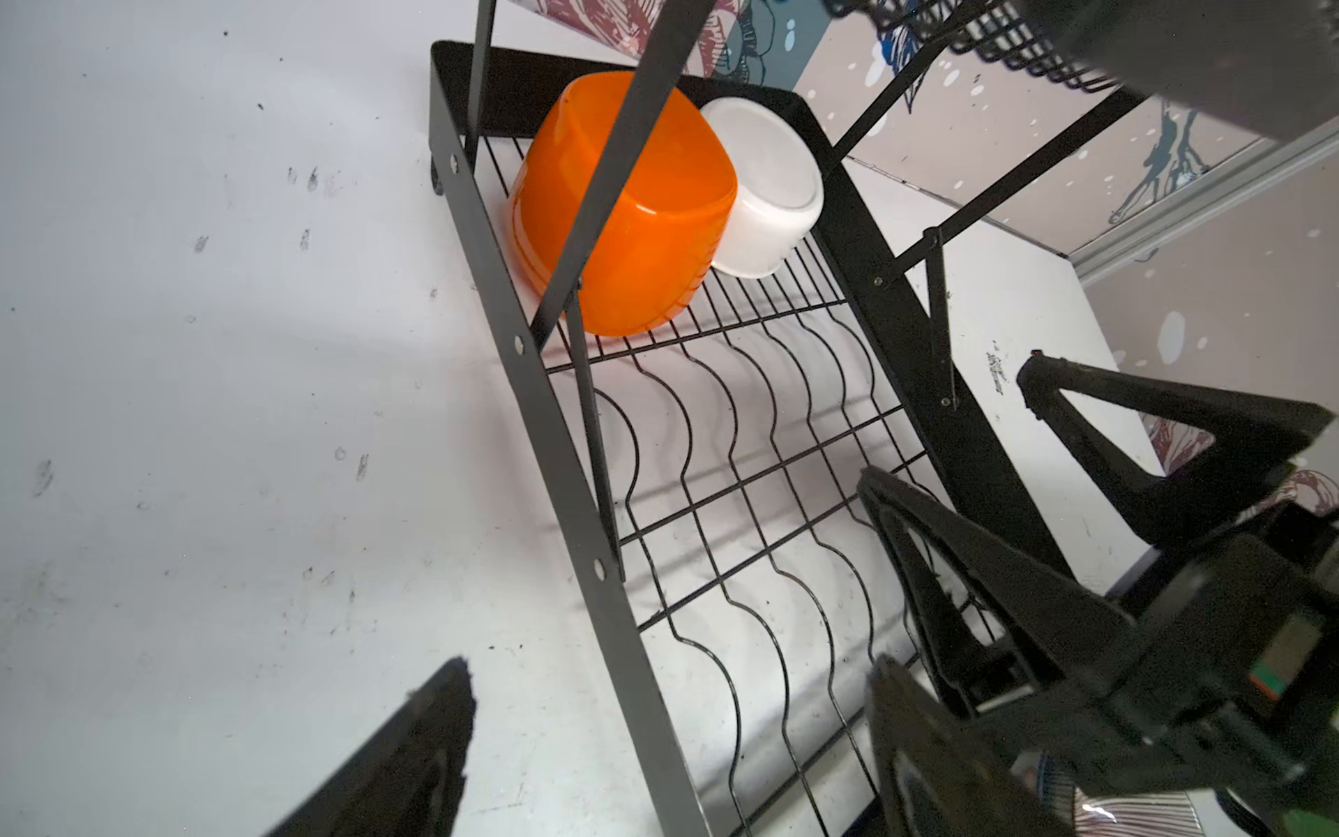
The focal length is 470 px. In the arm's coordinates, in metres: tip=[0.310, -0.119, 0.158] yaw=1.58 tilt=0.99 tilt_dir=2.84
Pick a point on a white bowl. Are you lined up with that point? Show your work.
White bowl: at (778, 201)
Spot straight below the gripper: (523, 669)
Gap right in the image ≈ 0.108 m
Gap up in the image ≈ 0.241 m
Image right, in the arm's axes = (cos(yaw), sin(yaw)) = (cos(1.58), sin(1.58)) = (-0.009, 1.000)
Image up, in the arm's axes = (-sin(yaw), cos(yaw)) = (-1.000, -0.009)
Move = gap right · image right + gap up · image up = 0.108 · (-0.009, 1.000) + 0.241 · (-1.000, -0.009) = (-0.242, 0.106) m
New position = tip + move = (0.310, -0.119) + (-0.242, 0.106) = (0.068, -0.013) m
Distance to move = √((-0.242)² + 0.106²) = 0.264 m
Lined up (within 0.02 m)? 0.264 ≥ 0.02, so no
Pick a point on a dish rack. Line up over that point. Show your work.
Dish rack: at (681, 510)
Spot straight below the gripper: (523, 669)
Gap right in the image ≈ 0.074 m
Gap up in the image ≈ 0.073 m
Image right, in the arm's axes = (cos(yaw), sin(yaw)) = (cos(1.58), sin(1.58)) = (-0.009, 1.000)
Image up, in the arm's axes = (-sin(yaw), cos(yaw)) = (-1.000, -0.009)
Move = gap right · image right + gap up · image up = 0.074 · (-0.009, 1.000) + 0.073 · (-1.000, -0.009) = (-0.074, 0.073) m
New position = tip + move = (0.310, -0.119) + (-0.074, 0.073) = (0.236, -0.046) m
Distance to move = √((-0.074)² + 0.073²) = 0.104 m
Lined up already (within 0.02 m)? 0.104 ≥ 0.02, so no
